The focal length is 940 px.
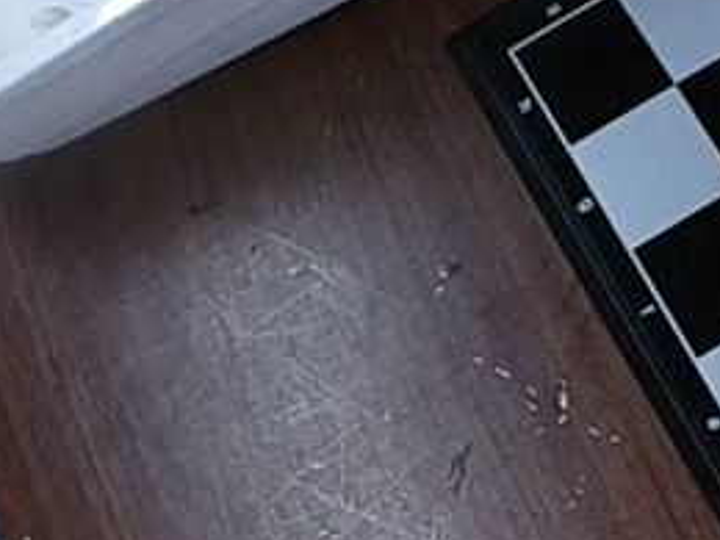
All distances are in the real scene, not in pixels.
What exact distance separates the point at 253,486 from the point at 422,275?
0.080 metres

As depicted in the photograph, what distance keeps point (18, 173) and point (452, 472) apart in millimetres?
187

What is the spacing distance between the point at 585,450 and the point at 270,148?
0.425ft

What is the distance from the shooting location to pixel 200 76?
0.944 feet

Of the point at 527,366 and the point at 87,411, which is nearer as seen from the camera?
the point at 527,366

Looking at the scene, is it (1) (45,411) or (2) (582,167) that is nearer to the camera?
(2) (582,167)

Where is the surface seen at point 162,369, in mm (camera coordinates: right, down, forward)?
(-62, 31, 290)

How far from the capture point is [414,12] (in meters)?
0.275

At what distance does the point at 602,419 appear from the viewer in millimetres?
238

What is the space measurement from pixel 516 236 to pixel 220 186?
3.76 inches

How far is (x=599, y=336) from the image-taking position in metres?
0.241

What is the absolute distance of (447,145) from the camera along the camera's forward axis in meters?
0.265

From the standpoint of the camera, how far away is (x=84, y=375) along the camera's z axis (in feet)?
0.988

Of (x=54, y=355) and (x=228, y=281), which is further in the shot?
(x=54, y=355)

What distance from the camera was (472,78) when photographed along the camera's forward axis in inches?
9.77

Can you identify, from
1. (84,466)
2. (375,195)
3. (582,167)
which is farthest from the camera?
(84,466)

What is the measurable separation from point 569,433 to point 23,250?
19.6cm

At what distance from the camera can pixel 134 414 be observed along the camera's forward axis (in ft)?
0.957

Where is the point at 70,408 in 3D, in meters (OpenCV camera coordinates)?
(-0.097, 0.045, 0.301)

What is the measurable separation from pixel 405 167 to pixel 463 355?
56 millimetres

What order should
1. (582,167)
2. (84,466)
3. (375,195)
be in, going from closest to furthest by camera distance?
(582,167), (375,195), (84,466)

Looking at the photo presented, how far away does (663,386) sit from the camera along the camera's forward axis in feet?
0.715

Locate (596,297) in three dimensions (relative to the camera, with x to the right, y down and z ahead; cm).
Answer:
(5.8, 0.7, 22.7)
